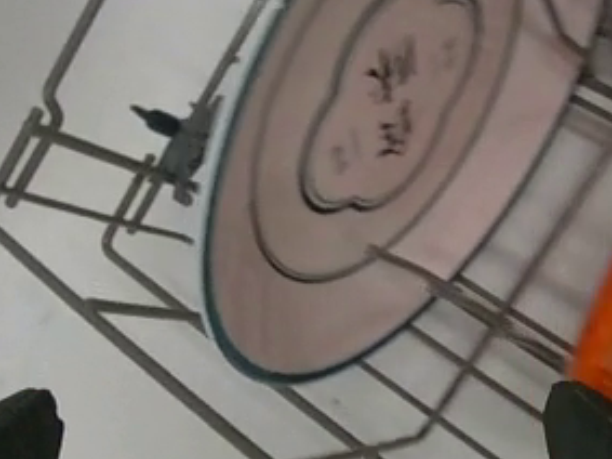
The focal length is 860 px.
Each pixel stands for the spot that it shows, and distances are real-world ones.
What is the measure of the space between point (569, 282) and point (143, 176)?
0.220 meters

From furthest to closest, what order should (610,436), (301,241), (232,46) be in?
(232,46) > (301,241) > (610,436)

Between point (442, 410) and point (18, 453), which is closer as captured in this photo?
point (18, 453)

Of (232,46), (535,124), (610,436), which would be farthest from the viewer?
(232,46)

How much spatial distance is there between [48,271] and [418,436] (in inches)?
9.16

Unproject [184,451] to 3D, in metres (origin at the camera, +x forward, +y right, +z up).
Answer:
(0.446, -0.064, -0.117)

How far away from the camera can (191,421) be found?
1.463 feet

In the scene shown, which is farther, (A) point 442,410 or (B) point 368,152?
(A) point 442,410

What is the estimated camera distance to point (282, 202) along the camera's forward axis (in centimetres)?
25.7

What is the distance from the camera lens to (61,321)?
49.2 cm

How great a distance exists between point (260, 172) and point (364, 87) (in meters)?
0.049

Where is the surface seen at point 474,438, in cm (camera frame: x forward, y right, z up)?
(38.2, 7.7, -9.5)

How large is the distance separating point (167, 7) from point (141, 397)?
21.3cm

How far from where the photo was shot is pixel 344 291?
313mm

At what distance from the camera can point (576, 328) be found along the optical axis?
1.211ft

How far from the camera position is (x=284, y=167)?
250 millimetres

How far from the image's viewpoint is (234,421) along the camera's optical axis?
437 mm

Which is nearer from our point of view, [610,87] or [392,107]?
[392,107]

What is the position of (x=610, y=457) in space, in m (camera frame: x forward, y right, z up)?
(0.111, 0.041, -0.030)

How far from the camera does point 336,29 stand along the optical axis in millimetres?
234

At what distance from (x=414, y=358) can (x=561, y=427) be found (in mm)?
265

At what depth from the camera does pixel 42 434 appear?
0.139 m

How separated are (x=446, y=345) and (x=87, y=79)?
25.6 centimetres
